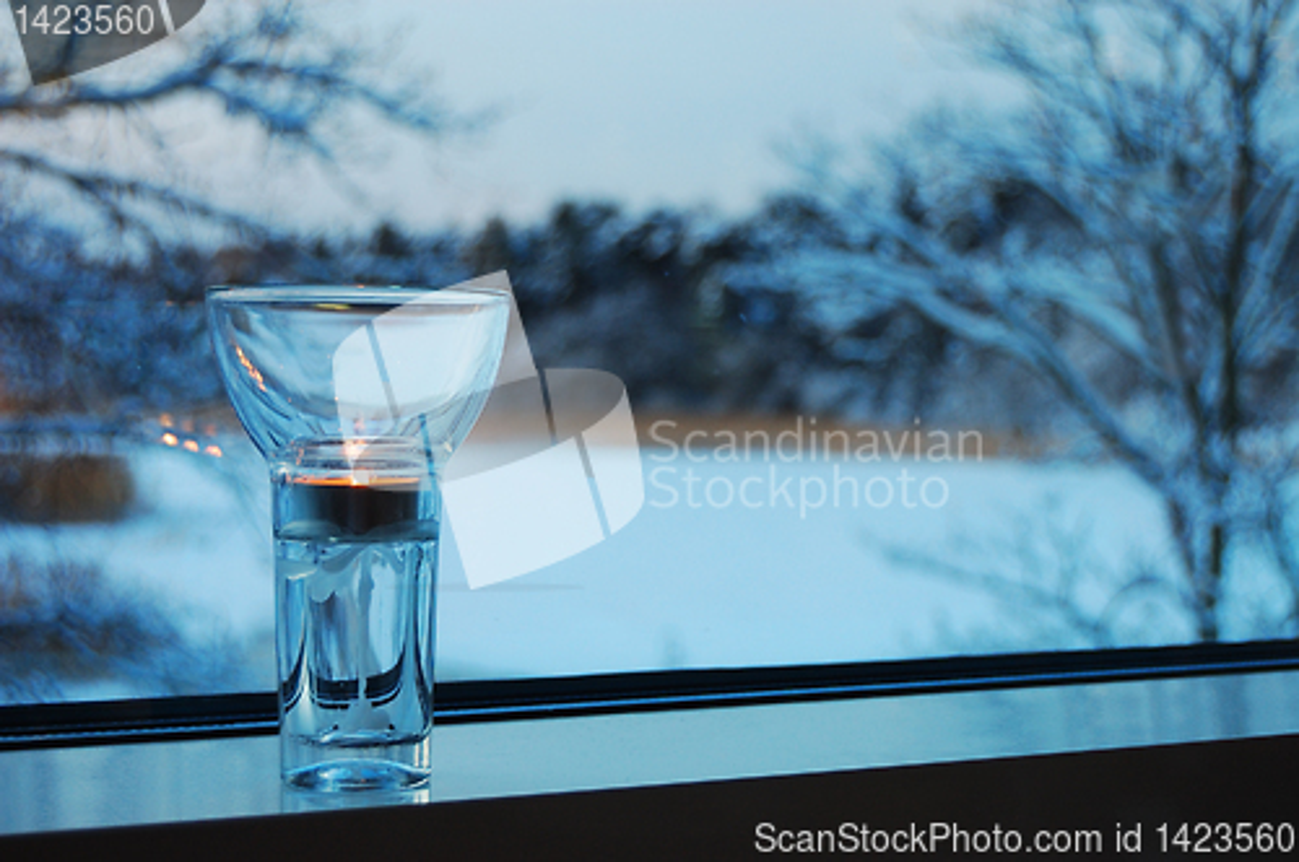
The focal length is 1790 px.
What distance is the clear glass tumbler from the camera at?

It's roughly 52.1 centimetres from the lens.

Please, the length of the glass base?

It comes to about 4.2 centimetres.

Between the glass rim and the clear glass tumbler, which object is physically bigger?

The clear glass tumbler comes out bigger.

Judging from the image, how far is the glass base @ 357,777 from the glass rim @ 354,294?

My estimate is 14.3 centimetres.

